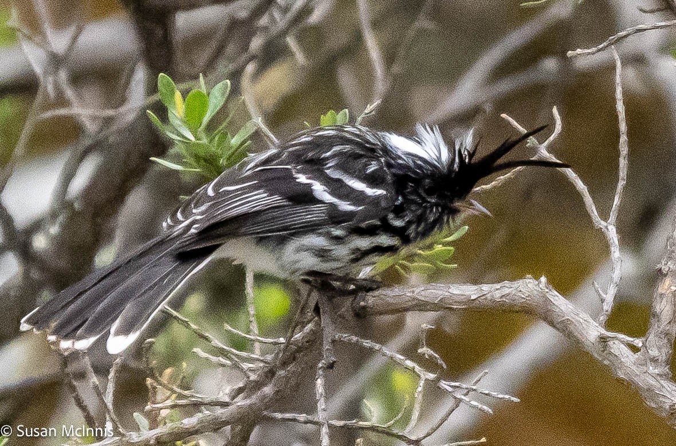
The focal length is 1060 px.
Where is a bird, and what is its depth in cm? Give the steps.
Location: (284, 221)
Opposite edges: (20, 327), (543, 128)
Size in the image = √((543 − 20)² + (327 − 128)²) = 560 px
Actual size ≈ 12.8 cm
Distance from the camera = focal length × actual size ÷ size in the image = 1060 × 12.8 ÷ 560 = 24.2 cm
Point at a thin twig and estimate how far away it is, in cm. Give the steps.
Location: (617, 197)
Opposite edges: (603, 323), (613, 47)
Size in the image = √((613 − 603)² + (323 − 47)²) = 276 px
Actual size ≈ 5.9 cm
Distance from the camera = focal length × actual size ÷ size in the image = 1060 × 5.9 ÷ 276 = 22.7 cm
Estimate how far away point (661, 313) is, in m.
0.207
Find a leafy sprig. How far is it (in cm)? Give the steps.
Location: (198, 131)
Opposite edges: (158, 75), (229, 167)
Size in the image = √((229 − 158)² + (167 − 75)²) = 116 px
Actual size ≈ 2.6 cm
Distance from the camera = focal length × actual size ÷ size in the image = 1060 × 2.6 ÷ 116 = 23.8 cm
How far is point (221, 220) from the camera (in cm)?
23.2
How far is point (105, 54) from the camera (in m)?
0.322
